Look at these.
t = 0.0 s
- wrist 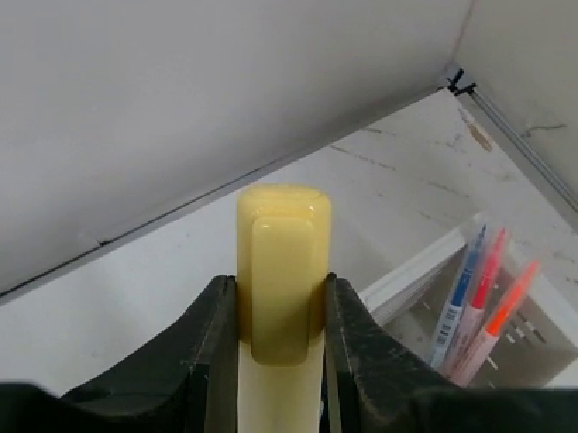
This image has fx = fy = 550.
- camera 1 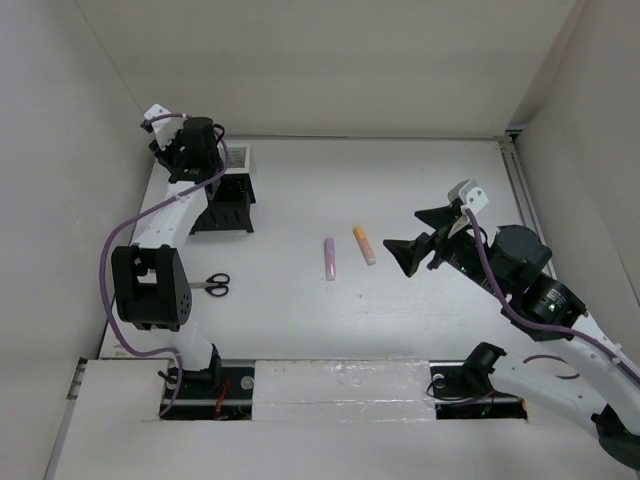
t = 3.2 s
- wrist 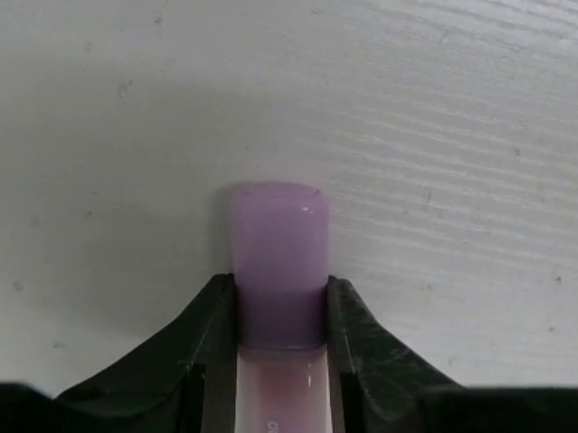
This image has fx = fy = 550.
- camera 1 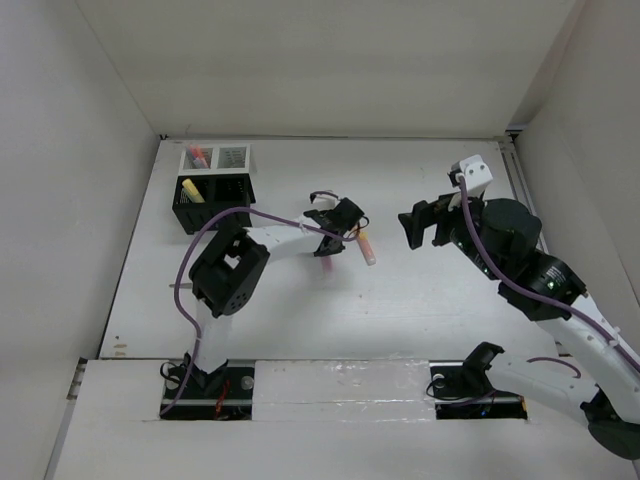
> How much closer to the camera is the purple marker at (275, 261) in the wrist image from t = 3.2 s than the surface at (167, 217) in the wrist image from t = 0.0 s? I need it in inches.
12.3 inches.
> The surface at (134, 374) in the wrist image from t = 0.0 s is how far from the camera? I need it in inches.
~3.3 inches.
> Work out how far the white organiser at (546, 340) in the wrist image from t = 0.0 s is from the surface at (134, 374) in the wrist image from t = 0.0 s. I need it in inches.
~9.7 inches.
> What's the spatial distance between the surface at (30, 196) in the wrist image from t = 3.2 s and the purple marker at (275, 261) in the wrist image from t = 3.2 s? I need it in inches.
~2.6 inches.
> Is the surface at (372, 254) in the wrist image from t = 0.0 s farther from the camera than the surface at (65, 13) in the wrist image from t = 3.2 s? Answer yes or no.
Yes.
